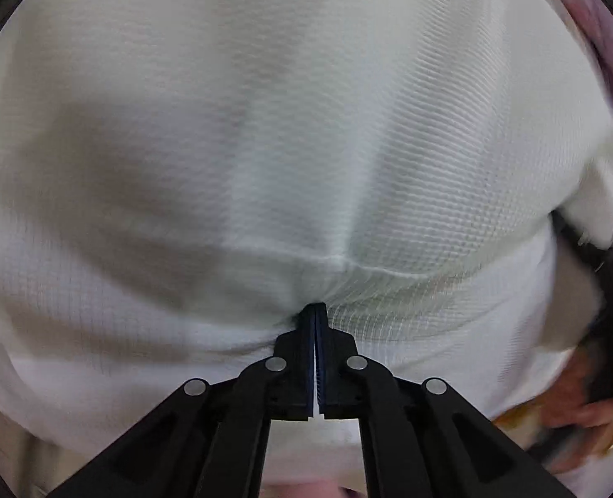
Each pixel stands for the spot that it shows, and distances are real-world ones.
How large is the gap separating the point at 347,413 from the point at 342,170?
7.4 cm

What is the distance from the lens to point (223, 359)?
0.327ft

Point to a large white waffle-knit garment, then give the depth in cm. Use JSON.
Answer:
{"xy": [294, 158], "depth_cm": 7.3}

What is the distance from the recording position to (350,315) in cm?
10.6

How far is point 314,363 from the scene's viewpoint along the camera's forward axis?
0.267 feet

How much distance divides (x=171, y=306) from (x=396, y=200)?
9.3 cm

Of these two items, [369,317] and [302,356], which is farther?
[369,317]

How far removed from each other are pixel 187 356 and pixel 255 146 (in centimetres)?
8.8

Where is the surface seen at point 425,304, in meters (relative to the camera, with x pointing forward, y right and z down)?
(0.108, 0.055, 0.025)

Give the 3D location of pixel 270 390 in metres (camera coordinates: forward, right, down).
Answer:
(0.068, -0.011, 0.042)

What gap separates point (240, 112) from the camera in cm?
6.6

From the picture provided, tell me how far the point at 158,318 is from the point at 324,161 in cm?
8.6

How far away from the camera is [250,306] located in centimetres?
9.6

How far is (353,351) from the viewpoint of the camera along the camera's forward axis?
0.274 ft

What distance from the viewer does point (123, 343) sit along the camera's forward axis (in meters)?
0.087

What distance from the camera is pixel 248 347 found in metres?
0.101

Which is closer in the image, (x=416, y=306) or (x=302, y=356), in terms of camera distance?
(x=302, y=356)

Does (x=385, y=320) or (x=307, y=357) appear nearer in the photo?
(x=307, y=357)
